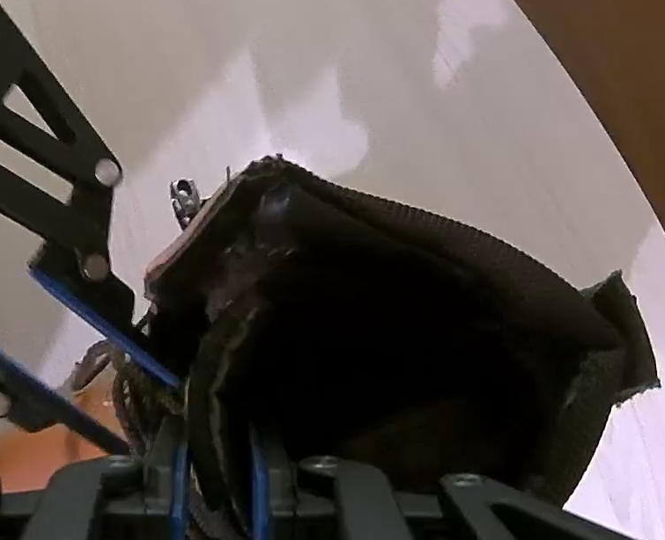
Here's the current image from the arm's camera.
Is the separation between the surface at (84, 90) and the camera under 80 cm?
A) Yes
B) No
A
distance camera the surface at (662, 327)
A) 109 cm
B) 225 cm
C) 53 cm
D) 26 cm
D
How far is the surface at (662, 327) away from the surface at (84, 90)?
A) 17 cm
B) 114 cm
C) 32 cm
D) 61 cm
C
